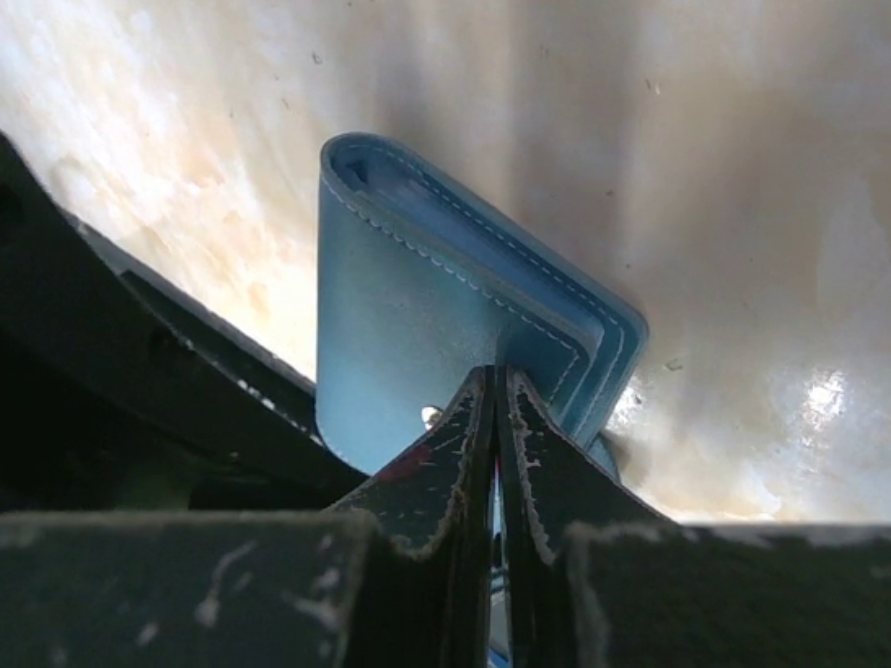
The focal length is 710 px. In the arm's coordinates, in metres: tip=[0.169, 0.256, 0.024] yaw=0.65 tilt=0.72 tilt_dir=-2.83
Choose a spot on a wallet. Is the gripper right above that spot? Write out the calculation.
Wallet: at (448, 297)
Spot straight below the gripper: (545, 340)
Gap right in the picture ≈ -0.014 m
Gap up in the picture ≈ 0.015 m
Picture right, in the arm's axes = (cos(yaw), sin(yaw)) = (cos(0.65), sin(0.65)) = (0.796, 0.605)
Picture up, in the arm's axes = (-sin(yaw), cos(yaw)) = (-0.605, 0.796)
Move = gap right * picture right + gap up * picture up = -0.014 * (0.796, 0.605) + 0.015 * (-0.605, 0.796) = (-0.020, 0.003) m
New position = tip + move = (0.169, 0.256) + (-0.020, 0.003) = (0.149, 0.259) m
Distance to move = sqrt((-0.020)^2 + 0.003^2) = 0.02022 m
Lined up (within 0.02 m)? 0.02022 >= 0.02, so no
